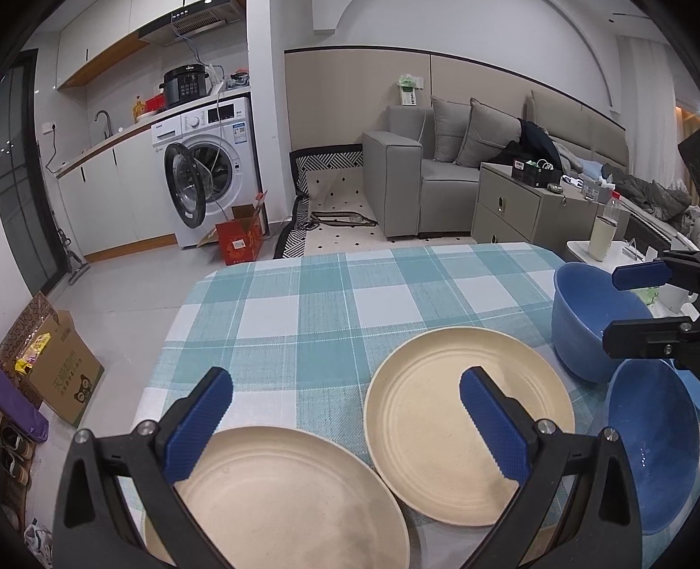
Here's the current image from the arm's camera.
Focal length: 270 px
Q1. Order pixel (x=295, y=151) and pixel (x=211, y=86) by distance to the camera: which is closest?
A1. Pixel (x=211, y=86)

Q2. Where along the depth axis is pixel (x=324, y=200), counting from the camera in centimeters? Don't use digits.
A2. Two hundred three centimetres

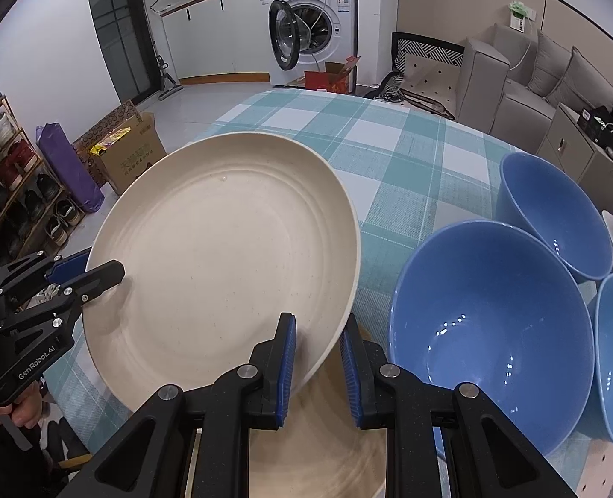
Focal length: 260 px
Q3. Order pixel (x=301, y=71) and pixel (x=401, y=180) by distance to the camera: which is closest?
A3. Pixel (x=401, y=180)

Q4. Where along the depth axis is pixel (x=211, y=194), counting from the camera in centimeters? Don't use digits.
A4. Eighteen centimetres

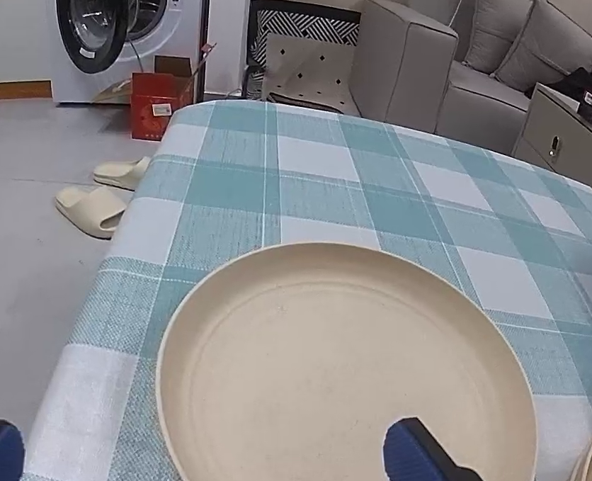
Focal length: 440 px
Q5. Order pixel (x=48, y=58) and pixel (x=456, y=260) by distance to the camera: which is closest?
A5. Pixel (x=456, y=260)

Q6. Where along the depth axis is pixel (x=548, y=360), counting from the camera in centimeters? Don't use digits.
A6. Twenty-seven centimetres

